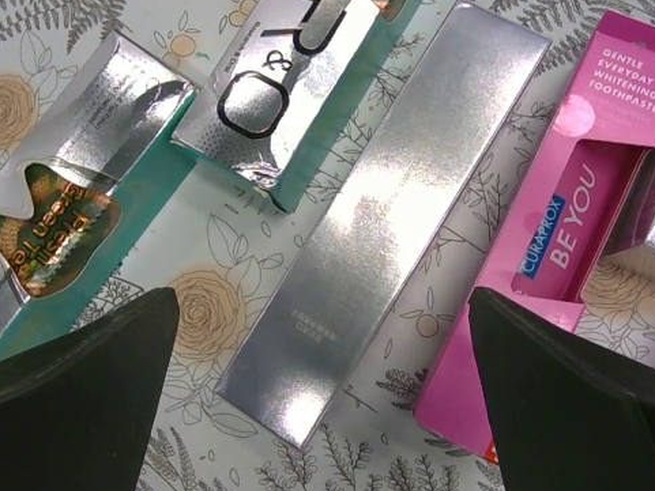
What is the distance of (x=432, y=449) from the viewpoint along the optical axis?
0.214 m

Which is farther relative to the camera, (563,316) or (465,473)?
(465,473)

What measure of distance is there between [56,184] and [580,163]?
20.0 centimetres

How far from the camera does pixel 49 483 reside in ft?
0.272

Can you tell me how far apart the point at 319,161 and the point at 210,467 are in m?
0.137

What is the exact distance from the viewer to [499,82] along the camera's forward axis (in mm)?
186

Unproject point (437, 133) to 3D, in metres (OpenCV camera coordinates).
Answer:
(0.038, -0.039, 0.186)

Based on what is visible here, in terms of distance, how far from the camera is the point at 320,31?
0.200 meters

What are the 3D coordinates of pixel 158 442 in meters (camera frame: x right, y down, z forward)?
(-0.072, 0.084, 0.229)

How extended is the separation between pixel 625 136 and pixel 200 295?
179 mm

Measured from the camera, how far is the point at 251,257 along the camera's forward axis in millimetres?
234

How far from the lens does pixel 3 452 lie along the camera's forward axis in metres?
0.071

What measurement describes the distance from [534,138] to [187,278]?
16.2cm

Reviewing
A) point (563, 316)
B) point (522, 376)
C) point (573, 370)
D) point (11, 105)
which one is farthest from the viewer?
point (11, 105)

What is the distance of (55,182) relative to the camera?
0.207 metres

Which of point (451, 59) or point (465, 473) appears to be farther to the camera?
point (465, 473)

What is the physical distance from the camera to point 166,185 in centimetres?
23.3

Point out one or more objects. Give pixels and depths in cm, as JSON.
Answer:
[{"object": "silver box", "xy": [387, 206], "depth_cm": 18.5}, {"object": "pink box", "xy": [584, 192], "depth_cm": 19.7}]
